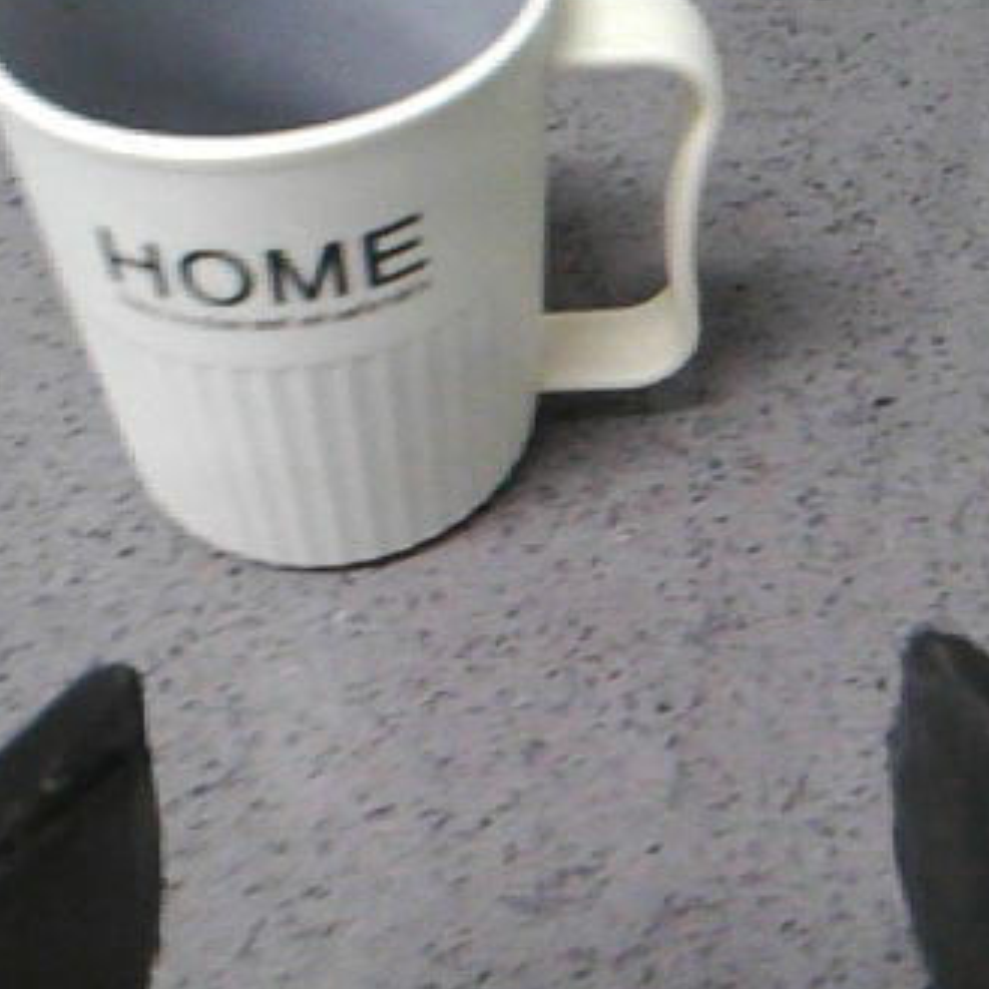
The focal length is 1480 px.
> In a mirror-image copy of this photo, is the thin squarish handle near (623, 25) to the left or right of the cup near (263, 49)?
Left.
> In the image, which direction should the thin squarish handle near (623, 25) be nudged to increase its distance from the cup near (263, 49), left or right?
Right.
